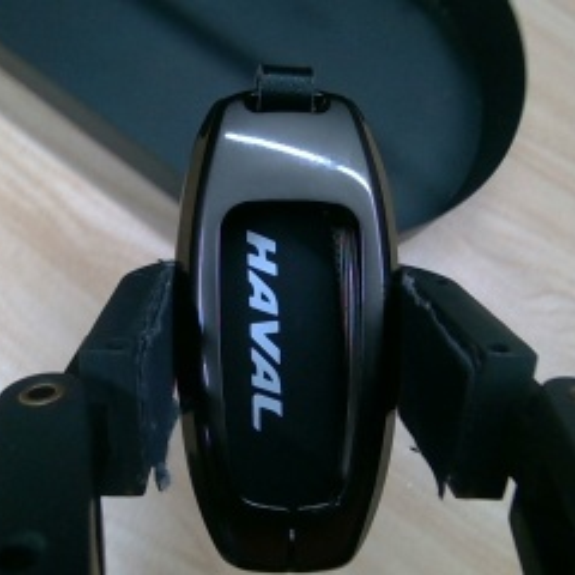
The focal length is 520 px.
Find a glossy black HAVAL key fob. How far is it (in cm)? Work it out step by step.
Location: (286, 257)
Edge pixels: (178, 319), (382, 319)
Apparent span = 382 − 178 = 204 px
Real span ≈ 3.3 cm
Distance = focal length × real span / apparent span = 520 × 3.3 / 204 = 8.4 cm
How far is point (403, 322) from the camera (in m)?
0.088
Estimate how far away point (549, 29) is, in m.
0.242
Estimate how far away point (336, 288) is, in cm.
8.5
